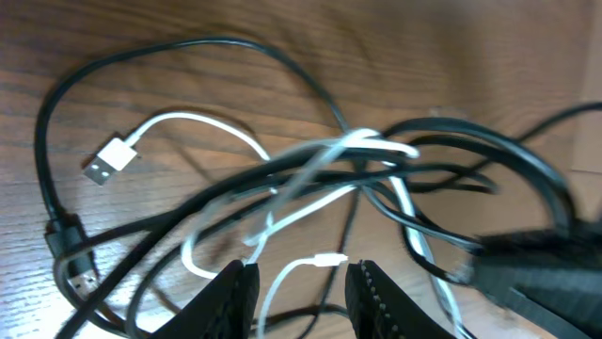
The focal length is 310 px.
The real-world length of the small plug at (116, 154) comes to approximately 2.6 centimeters.
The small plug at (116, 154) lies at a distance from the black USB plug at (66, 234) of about 4.9 centimeters.
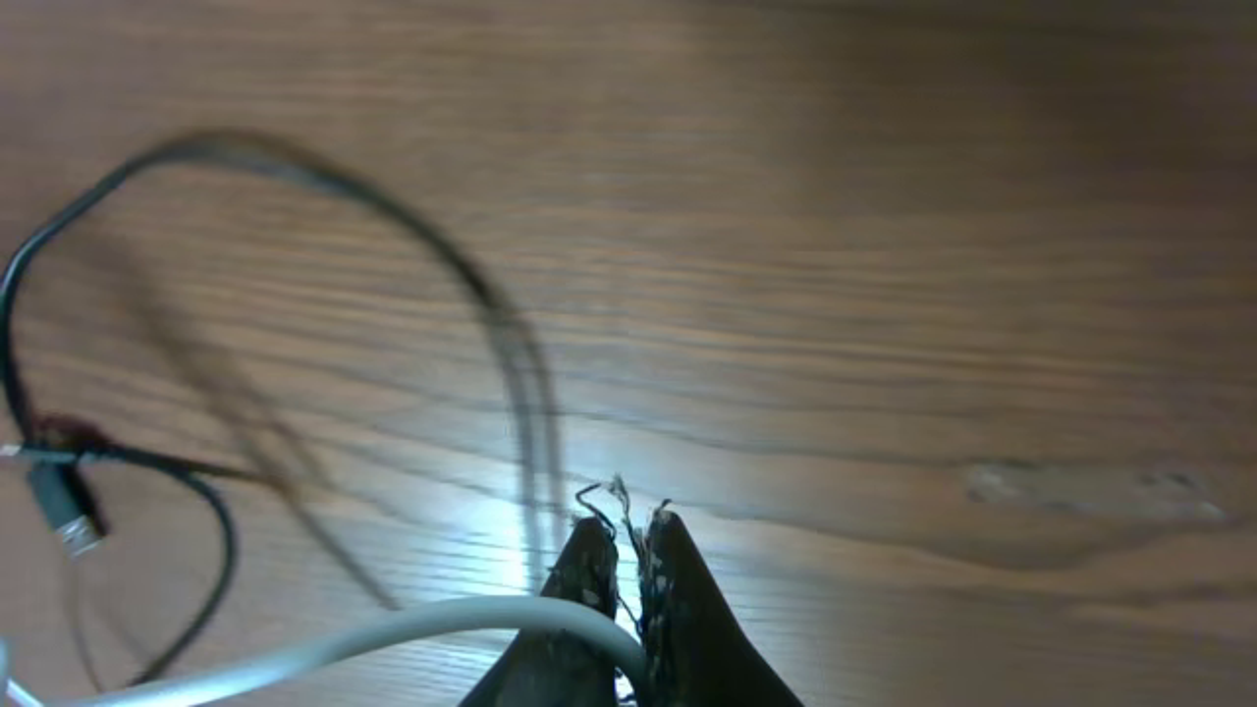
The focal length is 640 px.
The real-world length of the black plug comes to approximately 4.0 centimeters.
